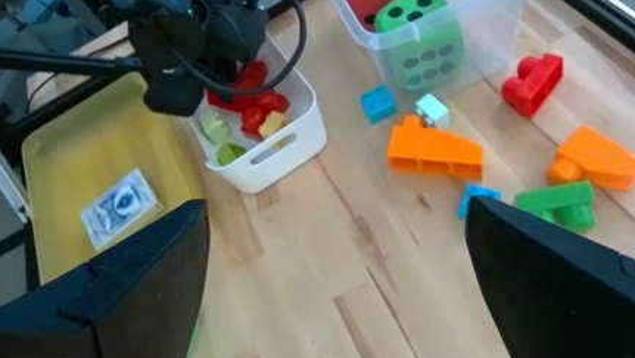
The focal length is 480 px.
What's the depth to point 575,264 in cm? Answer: Around 7.4 centimetres.
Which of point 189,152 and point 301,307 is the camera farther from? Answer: Point 189,152.
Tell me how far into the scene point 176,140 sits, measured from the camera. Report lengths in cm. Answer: Around 63.4 centimetres.
